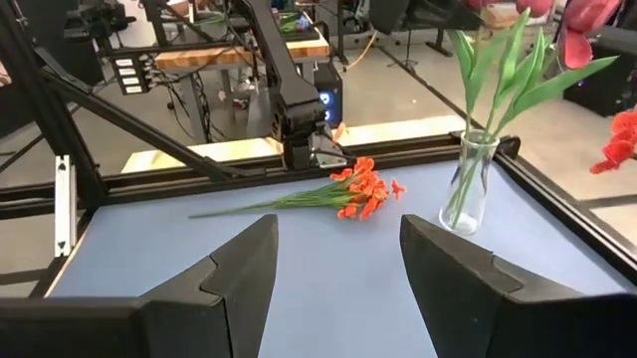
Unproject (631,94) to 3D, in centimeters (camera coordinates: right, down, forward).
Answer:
(236.4, -60.6, 240.6)

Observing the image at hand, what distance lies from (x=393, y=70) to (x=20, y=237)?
3.777m

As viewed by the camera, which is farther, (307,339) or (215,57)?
(215,57)

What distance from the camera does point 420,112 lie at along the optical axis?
9.009 ft

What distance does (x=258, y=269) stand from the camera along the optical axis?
7.9 centimetres

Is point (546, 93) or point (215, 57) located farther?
point (215, 57)

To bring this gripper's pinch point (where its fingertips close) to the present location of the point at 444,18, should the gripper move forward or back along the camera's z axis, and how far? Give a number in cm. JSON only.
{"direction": "forward", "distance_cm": 20.1}

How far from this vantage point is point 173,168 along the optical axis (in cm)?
61.3

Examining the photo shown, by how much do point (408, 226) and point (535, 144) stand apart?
2671 mm

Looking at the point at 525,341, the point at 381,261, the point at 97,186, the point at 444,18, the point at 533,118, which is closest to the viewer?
the point at 525,341

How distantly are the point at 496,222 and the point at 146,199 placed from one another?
576 mm

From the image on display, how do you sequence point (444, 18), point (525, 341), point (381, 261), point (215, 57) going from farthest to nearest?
point (215, 57) > point (381, 261) > point (444, 18) > point (525, 341)

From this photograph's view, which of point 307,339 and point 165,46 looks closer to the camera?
point 307,339

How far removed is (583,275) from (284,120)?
1.501 feet

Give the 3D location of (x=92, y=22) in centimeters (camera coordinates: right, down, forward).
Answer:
(-97.6, -66.6, 138.7)

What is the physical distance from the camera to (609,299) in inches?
1.59

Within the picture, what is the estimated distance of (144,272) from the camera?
43.3cm

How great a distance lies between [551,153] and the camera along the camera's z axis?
2.169m

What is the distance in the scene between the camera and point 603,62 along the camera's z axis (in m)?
0.271

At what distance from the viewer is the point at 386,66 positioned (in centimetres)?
388.8

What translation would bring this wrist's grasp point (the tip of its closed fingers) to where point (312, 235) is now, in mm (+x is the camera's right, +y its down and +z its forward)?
(-18, 69, 369)

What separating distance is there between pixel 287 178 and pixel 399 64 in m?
3.716

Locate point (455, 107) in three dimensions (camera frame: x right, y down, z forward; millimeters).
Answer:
(1184, -581, 2756)

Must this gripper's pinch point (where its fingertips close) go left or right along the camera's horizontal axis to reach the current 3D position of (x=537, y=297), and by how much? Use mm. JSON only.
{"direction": "right", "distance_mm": 28}

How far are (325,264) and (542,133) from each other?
8.575 feet

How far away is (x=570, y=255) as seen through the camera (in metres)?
0.427

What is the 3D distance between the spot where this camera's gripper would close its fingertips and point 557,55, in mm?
297
